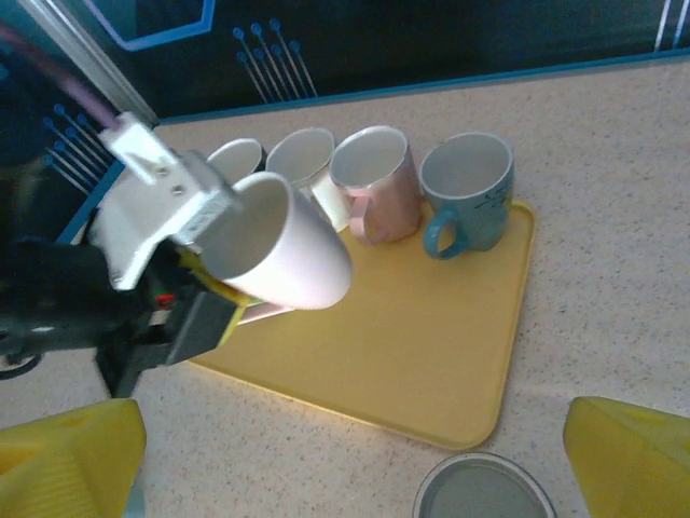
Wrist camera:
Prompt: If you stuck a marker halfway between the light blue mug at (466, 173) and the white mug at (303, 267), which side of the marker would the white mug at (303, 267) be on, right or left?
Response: Left

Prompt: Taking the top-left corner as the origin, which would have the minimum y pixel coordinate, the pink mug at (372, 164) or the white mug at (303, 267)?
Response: The pink mug

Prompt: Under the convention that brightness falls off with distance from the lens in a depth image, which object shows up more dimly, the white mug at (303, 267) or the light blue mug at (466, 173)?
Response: The light blue mug

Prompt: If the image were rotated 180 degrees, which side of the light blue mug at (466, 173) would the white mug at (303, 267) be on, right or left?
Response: Right

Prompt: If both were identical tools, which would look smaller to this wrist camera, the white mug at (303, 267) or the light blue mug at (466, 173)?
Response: The light blue mug

